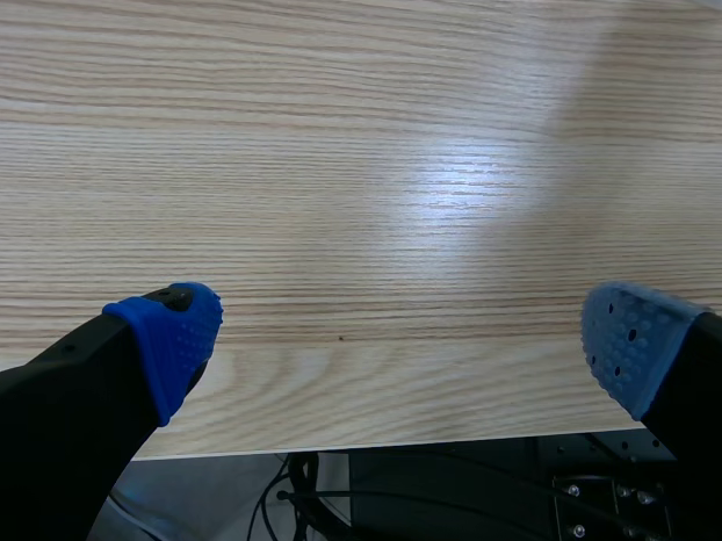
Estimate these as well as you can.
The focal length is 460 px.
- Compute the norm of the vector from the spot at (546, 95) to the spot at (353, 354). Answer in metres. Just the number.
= 0.144
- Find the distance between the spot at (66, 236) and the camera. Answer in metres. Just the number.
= 0.161
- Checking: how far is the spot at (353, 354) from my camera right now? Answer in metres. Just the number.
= 0.164
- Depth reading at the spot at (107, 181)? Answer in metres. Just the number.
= 0.168
